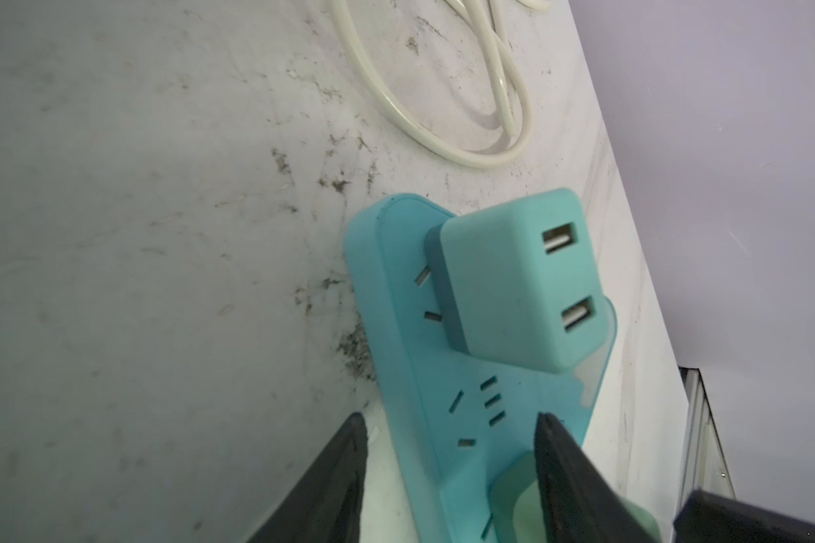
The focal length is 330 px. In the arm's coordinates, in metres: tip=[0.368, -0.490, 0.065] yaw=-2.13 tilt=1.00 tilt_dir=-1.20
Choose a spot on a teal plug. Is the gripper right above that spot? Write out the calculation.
Teal plug: at (510, 255)
Where the gripper would land: (420, 427)
Offset right in the image ≈ -0.010 m (measured parallel to the ground, though from here the point appears right of the landing spot)
Offset up in the image ≈ 0.042 m
Image right, in the arm's axes = (cos(yaw), sin(yaw)) = (cos(-2.13), sin(-2.13)) = (-0.531, -0.848)
Image up, in the arm's axes = (-sin(yaw), cos(yaw)) = (0.848, -0.531)
Move = offset right × image right + offset up × image up = -0.010 × (-0.531, -0.848) + 0.042 × (0.848, -0.531) = (0.041, -0.014) m
Target = tip + move = (0.368, -0.490) + (0.041, -0.014) = (0.409, -0.504) m
Distance to move = √(0.041² + (-0.014)²) = 0.043 m
Lined up (within 0.02 m)? 0.043 ≥ 0.02, so no
